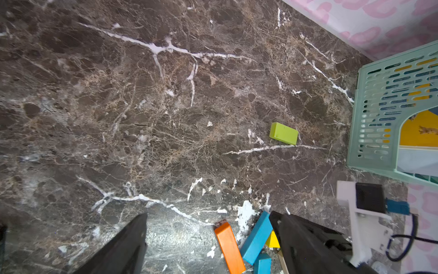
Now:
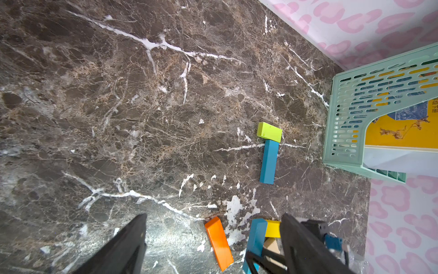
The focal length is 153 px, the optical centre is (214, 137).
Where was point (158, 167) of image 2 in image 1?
[167, 171]
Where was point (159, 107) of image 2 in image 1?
[166, 111]
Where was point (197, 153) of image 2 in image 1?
[205, 157]
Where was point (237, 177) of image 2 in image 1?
[248, 181]
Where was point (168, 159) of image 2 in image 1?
[176, 163]
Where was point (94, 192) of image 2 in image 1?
[105, 195]
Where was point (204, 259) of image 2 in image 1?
[214, 265]
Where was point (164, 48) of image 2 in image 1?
[171, 51]
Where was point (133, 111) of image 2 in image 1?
[141, 115]
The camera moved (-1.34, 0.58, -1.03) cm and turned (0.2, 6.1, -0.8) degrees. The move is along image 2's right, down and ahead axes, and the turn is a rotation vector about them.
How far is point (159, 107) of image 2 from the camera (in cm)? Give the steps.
Match in image 1: (166, 111)
Lens distortion: small
Without the rotation = (166, 111) rotated by (-0.2, -6.1, 0.8) degrees = (148, 110)
Shift in x = 148 - 159 = -11 px
Pixels from centre = 148 - 214 = -66 px
Depth = (focal length * move right - pixels from centre * move ahead) / shift = (153 * (-1.34) - (-66) * (-1.03)) / (-11) = (-205.02 - 67.98) / (-11) = -273 / (-11) = 24.8 cm
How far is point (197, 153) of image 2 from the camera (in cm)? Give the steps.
Match in image 1: (205, 157)
Lens distortion: small
Without the rotation = (205, 157) rotated by (-0.2, -6.1, 0.8) degrees = (188, 158)
Shift in x = 188 - 197 = -9 px, too small to triangulate
Depth by eye ~ 28.2 cm
